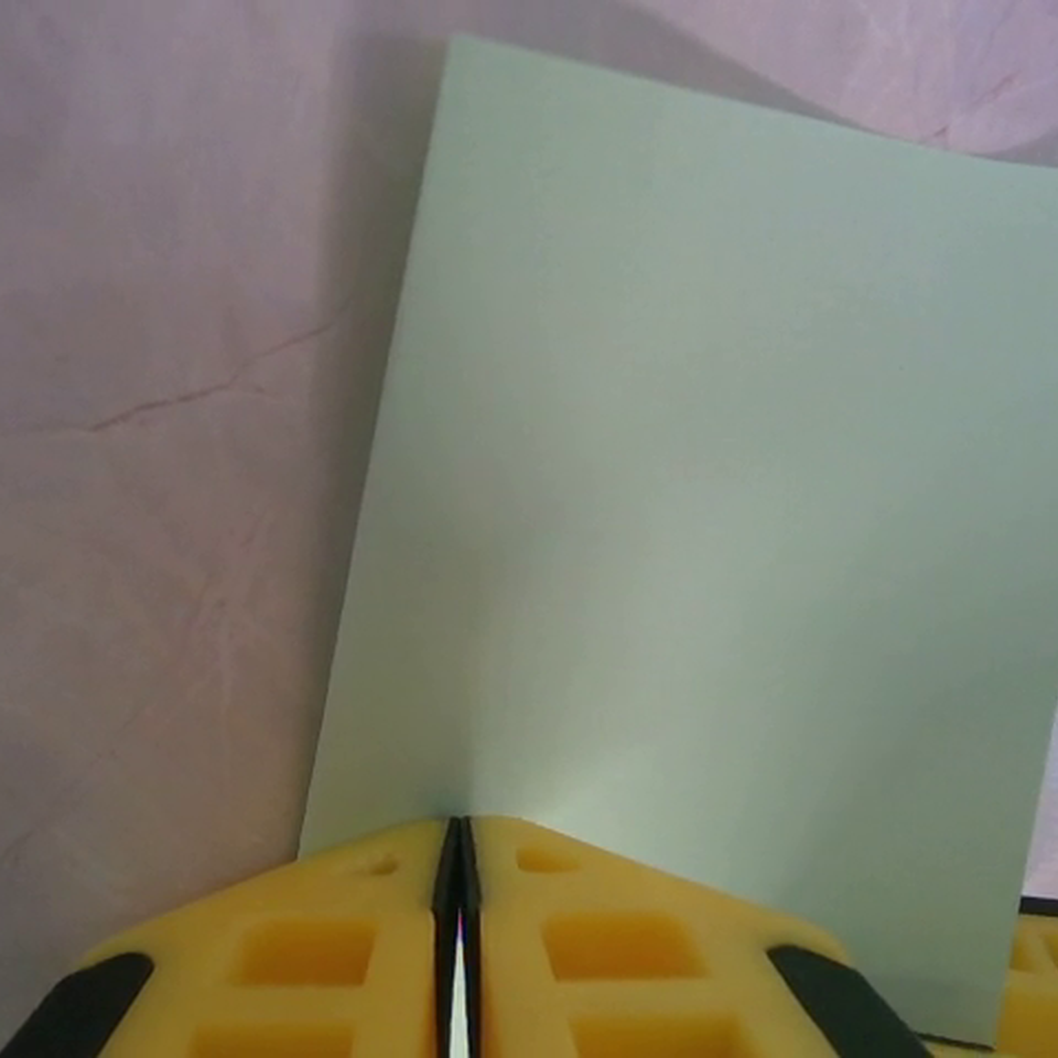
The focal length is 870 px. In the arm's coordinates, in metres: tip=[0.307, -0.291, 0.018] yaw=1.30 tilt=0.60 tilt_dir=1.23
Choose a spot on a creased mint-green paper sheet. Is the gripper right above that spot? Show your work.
Creased mint-green paper sheet: pixel (754, 384)
Spot straight below the gripper: (447, 852)
Gap right in the image: about 0.031 m
Gap up in the image: about 0.048 m
Image right, in the arm's axes = (cos(yaw), sin(yaw)) = (cos(1.30), sin(1.30)) = (0.267, 0.964)
Image up, in the arm's axes = (-sin(yaw), cos(yaw)) = (-0.964, 0.267)
Move = gap right * image right + gap up * image up = 0.031 * (0.267, 0.964) + 0.048 * (-0.964, 0.267) = (-0.038, 0.043) m
Target = tip + move = (0.307, -0.291) + (-0.038, 0.043) = (0.269, -0.248) m
Length of the move = sqrt((-0.038)^2 + 0.043^2) = 0.057 m
Lined up (within 0.02 m)? 0.057 >= 0.02, so no
